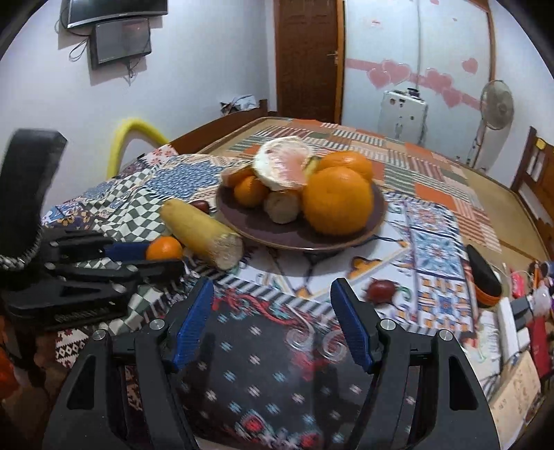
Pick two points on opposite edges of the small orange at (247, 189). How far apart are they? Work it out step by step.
True size ≈ 3.2 cm
Opposite edges: (240, 182), (261, 203)
Size in the image = √((261 - 240)² + (203 - 182)²) = 30 px
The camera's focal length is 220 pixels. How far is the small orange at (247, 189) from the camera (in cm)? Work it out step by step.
Distance from the camera = focal length × true size / size in the image = 220 × 3.2 / 30 = 23.5 cm
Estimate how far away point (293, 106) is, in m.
2.460
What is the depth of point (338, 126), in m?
1.140
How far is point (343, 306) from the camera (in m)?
0.091
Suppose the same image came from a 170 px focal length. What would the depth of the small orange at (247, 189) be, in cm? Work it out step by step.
Distance from the camera = focal length × true size / size in the image = 170 × 3.2 / 30 = 18.1 cm
